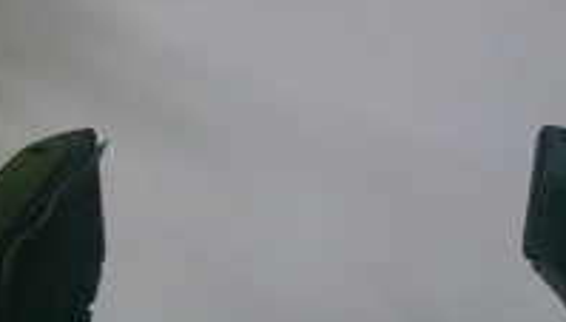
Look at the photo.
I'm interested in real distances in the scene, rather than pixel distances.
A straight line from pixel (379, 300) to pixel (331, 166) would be 5.7 cm long.
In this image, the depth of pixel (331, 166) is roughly 23.6 cm.
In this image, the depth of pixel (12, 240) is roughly 6.8 cm.
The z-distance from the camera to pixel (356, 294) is 20.0 cm.
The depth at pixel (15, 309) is 6.8 cm.
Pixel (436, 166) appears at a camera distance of 23.5 cm.
